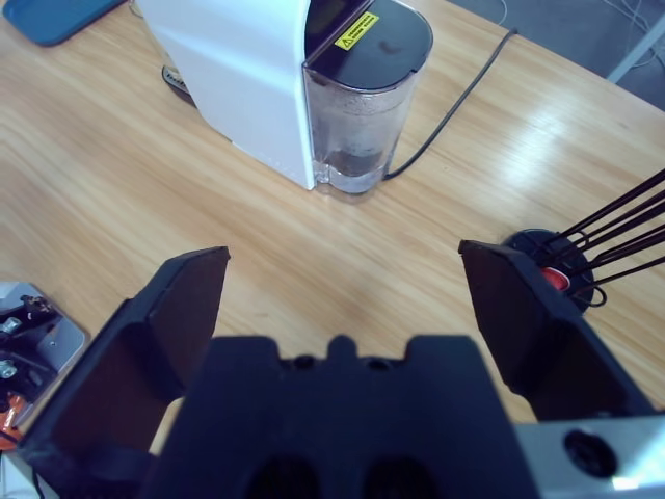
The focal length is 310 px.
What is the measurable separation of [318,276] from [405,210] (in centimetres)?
13.4

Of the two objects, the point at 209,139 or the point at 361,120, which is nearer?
the point at 361,120

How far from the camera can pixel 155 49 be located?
0.449 m

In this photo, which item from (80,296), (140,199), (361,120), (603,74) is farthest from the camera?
(603,74)

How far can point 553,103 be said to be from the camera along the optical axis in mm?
438

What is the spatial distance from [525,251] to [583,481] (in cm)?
36.1

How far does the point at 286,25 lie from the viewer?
204 millimetres

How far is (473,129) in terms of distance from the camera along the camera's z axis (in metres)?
0.419

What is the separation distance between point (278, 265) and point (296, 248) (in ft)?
0.092

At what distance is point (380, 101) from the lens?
0.230m

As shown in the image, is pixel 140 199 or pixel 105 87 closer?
pixel 140 199

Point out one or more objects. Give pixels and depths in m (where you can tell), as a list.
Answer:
- red capsule (555, 277)
- white coffee machine (224, 58): 0.264 m
- black power cable (460, 98)

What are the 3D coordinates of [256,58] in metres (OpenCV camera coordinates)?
(-0.067, -0.162, 0.242)

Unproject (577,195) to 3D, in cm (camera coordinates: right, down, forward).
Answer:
(30.1, -8.7, 39.1)

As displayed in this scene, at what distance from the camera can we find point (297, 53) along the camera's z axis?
0.218 meters

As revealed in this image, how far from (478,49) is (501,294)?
52.9 centimetres

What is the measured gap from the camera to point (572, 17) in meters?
1.676

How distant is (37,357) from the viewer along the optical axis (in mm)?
296
